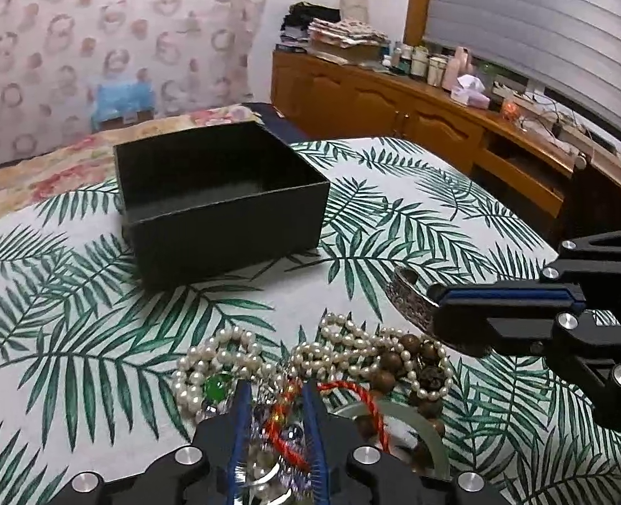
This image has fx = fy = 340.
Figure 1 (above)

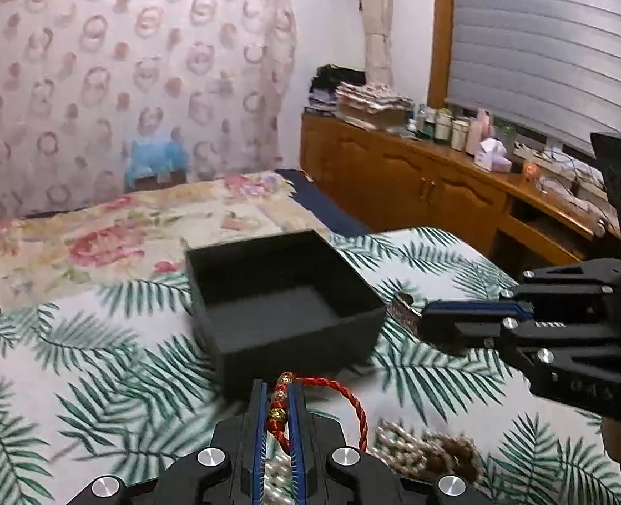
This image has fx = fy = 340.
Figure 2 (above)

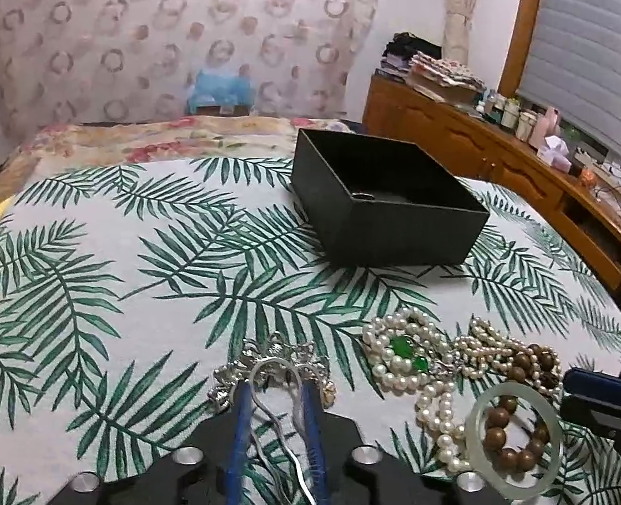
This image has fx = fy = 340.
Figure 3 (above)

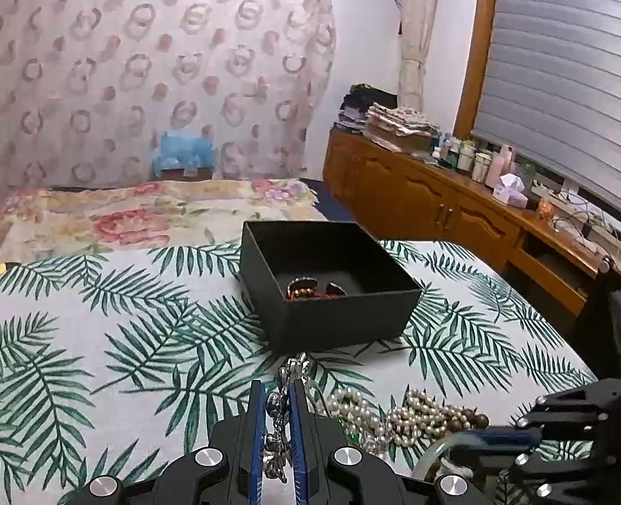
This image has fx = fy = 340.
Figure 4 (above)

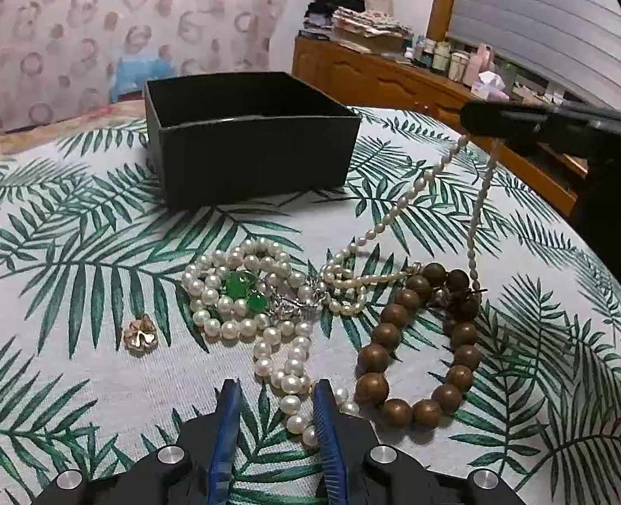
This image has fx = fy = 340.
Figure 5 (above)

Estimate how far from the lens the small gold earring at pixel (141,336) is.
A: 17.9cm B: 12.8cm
B: 12.8cm

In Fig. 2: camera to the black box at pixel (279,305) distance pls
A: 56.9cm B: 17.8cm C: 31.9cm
C: 31.9cm

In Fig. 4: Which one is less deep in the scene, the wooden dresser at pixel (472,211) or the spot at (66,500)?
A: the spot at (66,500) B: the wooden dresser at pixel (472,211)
A: the spot at (66,500)

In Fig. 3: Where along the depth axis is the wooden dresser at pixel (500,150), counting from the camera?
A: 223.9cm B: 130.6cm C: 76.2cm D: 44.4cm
B: 130.6cm

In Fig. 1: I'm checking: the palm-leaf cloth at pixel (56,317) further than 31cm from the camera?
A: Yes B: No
B: No

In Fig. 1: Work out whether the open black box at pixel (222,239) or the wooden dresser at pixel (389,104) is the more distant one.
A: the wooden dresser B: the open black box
A: the wooden dresser

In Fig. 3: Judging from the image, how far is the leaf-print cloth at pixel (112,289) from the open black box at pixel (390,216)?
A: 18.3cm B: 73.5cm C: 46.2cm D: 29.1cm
A: 18.3cm

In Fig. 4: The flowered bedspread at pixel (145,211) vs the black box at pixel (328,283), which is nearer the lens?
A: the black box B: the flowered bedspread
A: the black box

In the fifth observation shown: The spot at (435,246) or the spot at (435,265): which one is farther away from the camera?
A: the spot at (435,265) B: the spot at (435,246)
B: the spot at (435,246)

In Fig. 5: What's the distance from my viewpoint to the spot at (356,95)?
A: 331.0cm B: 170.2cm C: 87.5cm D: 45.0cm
B: 170.2cm

